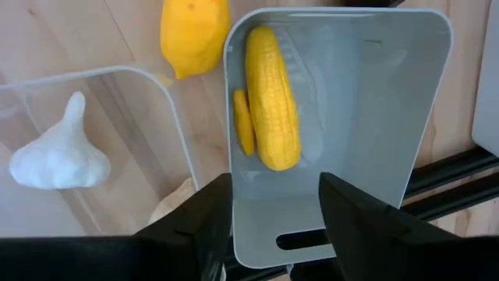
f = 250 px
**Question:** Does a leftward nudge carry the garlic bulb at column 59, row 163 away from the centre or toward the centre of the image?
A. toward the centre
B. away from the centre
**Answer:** B

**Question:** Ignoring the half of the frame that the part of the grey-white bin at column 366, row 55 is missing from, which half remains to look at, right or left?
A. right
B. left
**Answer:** A

